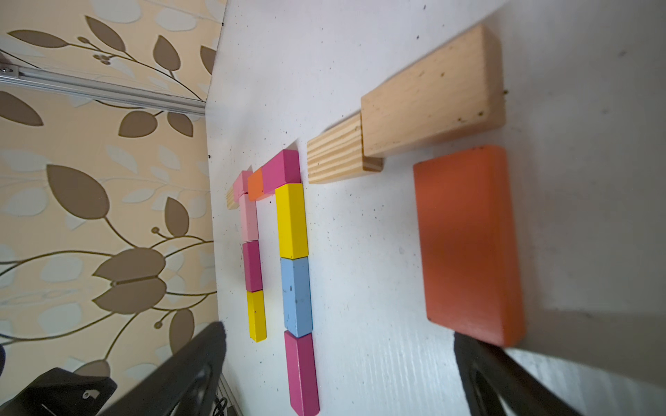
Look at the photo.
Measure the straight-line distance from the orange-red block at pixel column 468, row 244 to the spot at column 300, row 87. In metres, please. 0.181 m
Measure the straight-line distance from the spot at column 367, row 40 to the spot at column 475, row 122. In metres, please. 0.092 m
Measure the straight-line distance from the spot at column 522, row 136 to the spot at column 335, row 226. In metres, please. 0.116 m
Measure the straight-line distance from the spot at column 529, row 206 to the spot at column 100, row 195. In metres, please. 0.857 m
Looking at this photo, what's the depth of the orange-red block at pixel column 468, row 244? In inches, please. 3.2 in
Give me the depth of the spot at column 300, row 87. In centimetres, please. 20.3 cm
